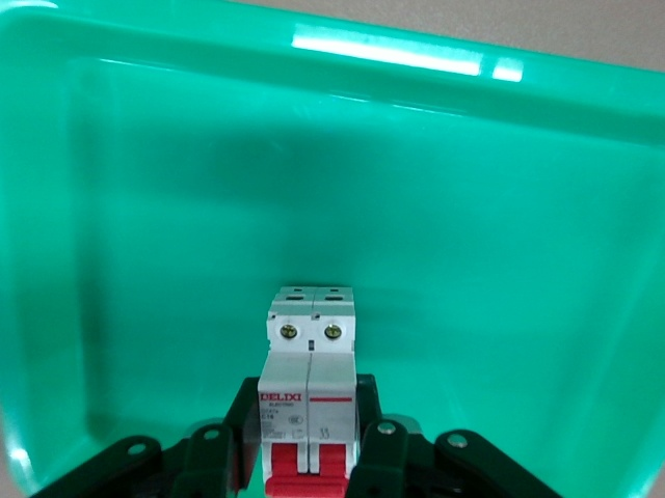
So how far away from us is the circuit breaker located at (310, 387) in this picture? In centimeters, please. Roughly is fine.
14 cm
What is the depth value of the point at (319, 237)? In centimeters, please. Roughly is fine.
19 cm
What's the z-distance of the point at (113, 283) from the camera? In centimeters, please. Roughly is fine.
20 cm
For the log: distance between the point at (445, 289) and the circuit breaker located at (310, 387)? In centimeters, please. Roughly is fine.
9 cm
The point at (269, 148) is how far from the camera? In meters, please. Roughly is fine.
0.18 m
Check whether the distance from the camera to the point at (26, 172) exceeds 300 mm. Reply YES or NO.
NO
